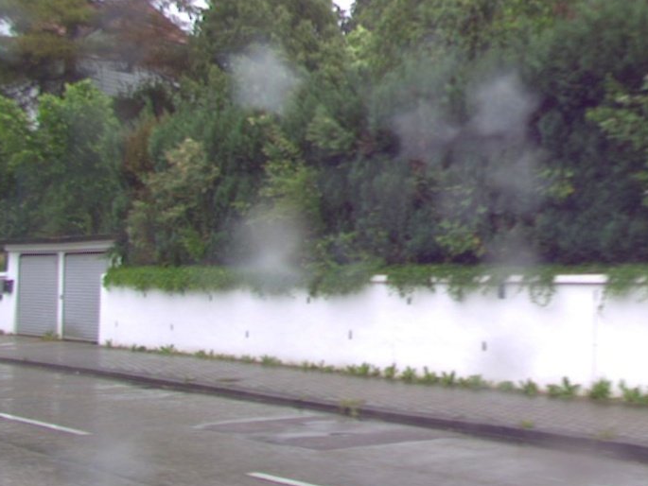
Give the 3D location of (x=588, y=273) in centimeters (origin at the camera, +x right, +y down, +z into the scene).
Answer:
(345, 38, 1198)

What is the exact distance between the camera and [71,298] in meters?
25.3

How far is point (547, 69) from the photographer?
1248 centimetres

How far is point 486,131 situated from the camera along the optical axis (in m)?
14.1

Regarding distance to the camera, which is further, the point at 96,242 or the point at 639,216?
the point at 96,242

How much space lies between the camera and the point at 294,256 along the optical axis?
1789 cm

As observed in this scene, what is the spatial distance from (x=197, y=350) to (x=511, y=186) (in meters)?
8.80

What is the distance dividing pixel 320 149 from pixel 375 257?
2.49 m

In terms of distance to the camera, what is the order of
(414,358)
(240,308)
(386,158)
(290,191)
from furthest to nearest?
(240,308)
(290,191)
(386,158)
(414,358)

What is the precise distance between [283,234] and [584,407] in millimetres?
7615

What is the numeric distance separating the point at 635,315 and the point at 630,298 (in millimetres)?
219

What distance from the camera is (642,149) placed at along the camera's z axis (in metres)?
11.6

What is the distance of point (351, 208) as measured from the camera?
1678 centimetres

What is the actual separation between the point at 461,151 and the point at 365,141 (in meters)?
2.27

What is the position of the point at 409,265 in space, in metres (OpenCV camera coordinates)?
(1.35, 0.33, 14.86)

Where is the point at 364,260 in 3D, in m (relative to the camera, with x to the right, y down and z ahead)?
(0.71, 0.28, 15.79)

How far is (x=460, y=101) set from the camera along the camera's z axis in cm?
1431

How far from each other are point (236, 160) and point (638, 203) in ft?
31.7

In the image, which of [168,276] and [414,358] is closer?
[414,358]

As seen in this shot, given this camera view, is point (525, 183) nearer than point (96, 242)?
Yes

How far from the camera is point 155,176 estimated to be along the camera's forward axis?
68.3 feet

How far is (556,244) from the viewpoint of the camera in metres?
12.9

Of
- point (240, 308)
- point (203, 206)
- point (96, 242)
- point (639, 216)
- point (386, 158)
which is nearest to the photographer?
point (639, 216)
